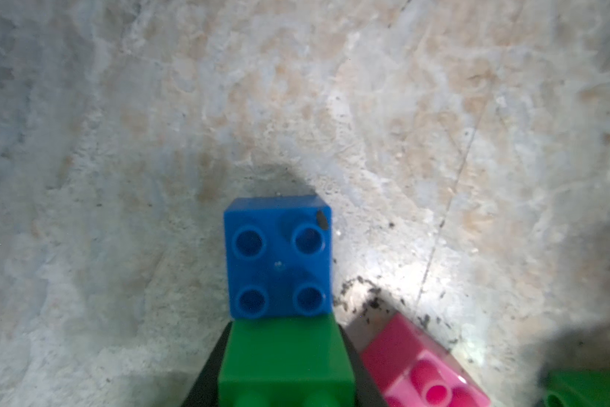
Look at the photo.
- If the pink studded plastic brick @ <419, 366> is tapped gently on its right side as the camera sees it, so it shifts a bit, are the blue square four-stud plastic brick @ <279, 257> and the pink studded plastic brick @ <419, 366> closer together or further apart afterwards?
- closer together
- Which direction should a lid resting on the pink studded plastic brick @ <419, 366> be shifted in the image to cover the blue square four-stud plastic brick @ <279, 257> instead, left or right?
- left
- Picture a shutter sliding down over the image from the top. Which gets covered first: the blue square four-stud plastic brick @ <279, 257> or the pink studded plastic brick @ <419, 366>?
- the blue square four-stud plastic brick
